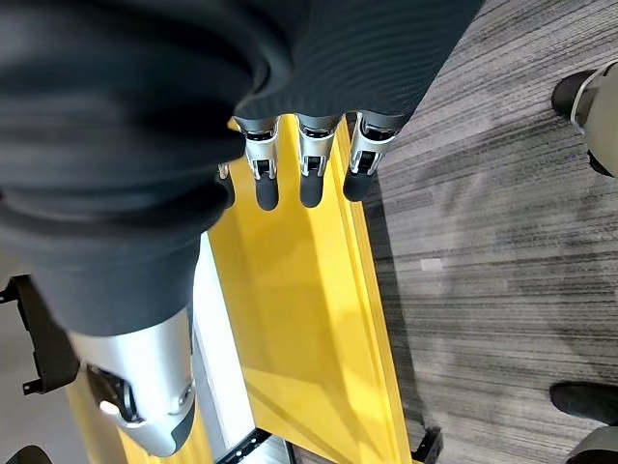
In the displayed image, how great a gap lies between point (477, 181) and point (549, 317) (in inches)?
10.07

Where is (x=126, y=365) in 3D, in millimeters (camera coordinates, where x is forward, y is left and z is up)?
(68, 37, -27)

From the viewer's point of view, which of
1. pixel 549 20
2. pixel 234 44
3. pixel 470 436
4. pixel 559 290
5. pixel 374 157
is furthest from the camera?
pixel 470 436

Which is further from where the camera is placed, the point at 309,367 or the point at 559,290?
the point at 309,367

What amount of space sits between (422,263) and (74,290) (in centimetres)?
61.4

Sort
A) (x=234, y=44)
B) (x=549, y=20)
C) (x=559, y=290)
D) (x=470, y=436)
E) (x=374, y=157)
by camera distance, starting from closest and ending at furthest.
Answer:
(x=234, y=44), (x=374, y=157), (x=549, y=20), (x=559, y=290), (x=470, y=436)

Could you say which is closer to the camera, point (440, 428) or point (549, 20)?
point (549, 20)

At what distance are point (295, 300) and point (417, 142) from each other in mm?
374

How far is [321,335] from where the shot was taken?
57.2 centimetres

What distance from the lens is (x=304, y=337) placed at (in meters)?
0.611

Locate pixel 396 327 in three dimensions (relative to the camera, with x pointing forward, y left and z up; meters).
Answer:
(0.661, -0.222, -0.175)

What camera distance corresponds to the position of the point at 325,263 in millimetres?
513

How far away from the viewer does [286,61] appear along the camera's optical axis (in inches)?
2.40

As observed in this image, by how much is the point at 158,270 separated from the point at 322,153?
120mm

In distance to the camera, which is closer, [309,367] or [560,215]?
[560,215]

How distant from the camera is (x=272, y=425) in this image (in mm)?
782

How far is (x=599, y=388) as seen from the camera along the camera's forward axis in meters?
0.469

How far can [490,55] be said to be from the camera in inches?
18.81

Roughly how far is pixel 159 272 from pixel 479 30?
0.630 m

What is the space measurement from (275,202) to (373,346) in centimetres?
38.6

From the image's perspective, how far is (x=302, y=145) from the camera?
156mm

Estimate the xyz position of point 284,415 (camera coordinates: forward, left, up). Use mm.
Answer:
(729, 24, -403)

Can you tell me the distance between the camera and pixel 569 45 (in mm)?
418
